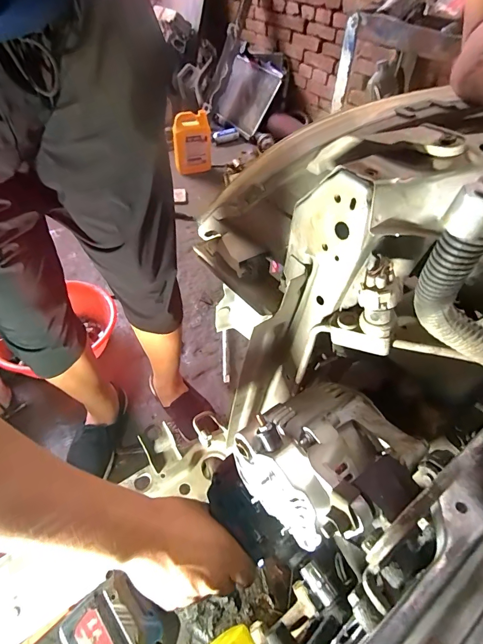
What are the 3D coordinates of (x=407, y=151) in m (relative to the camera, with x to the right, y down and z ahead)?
(0.118, -0.122, 0.262)

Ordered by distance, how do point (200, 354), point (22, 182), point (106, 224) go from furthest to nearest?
point (200, 354), point (106, 224), point (22, 182)

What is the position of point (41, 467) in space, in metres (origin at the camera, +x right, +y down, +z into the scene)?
(-0.168, 0.122, 0.308)

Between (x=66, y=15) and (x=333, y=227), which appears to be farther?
(x=66, y=15)

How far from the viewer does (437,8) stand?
43.61 inches

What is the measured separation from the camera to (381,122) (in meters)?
0.32

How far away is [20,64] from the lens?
397 mm

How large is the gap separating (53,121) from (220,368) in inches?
31.57

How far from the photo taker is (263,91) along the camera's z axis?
7.408 ft

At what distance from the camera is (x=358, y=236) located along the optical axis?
27.2 cm

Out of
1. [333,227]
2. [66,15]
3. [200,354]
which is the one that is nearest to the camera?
[333,227]

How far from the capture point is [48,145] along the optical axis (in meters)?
0.50

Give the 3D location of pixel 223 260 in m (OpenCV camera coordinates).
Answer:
(-0.020, -0.070, 0.415)

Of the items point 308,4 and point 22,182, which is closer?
point 22,182

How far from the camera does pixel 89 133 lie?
0.48 meters

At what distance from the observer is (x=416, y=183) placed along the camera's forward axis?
0.820 feet

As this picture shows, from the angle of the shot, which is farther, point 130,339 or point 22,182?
point 130,339

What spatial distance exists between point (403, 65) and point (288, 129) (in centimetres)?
102.7

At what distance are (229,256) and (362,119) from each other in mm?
179

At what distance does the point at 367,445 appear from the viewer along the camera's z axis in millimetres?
310

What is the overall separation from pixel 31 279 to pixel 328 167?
454 millimetres

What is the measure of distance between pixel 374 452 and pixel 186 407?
0.76m

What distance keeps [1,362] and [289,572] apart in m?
0.92
